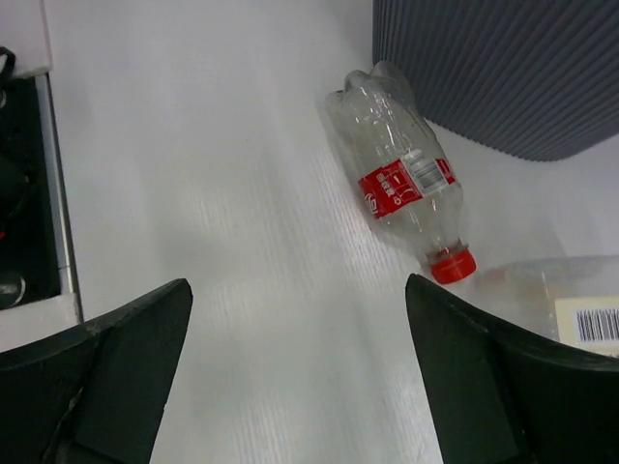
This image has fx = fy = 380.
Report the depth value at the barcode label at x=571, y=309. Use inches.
about 7.9 in
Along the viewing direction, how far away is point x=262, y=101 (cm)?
about 32.3 cm
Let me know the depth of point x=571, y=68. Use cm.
about 18.7 cm
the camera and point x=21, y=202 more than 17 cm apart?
yes
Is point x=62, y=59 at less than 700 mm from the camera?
yes
